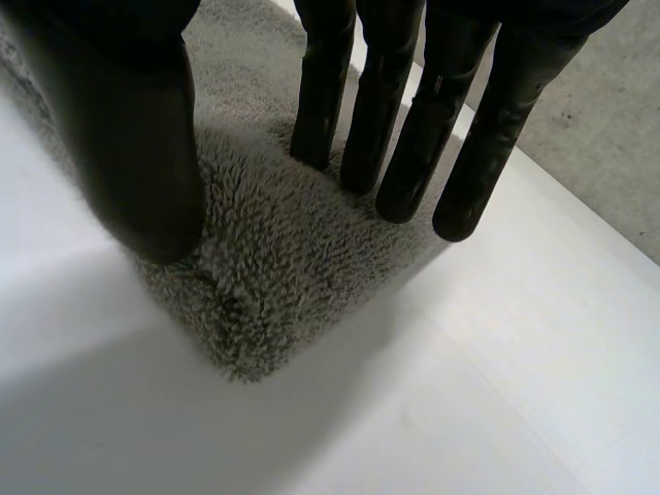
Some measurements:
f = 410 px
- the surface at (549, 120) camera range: 0.616 m
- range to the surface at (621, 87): 0.555 m
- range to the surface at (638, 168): 0.561 m
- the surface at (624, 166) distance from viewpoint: 0.570 m
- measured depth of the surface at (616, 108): 0.563 m
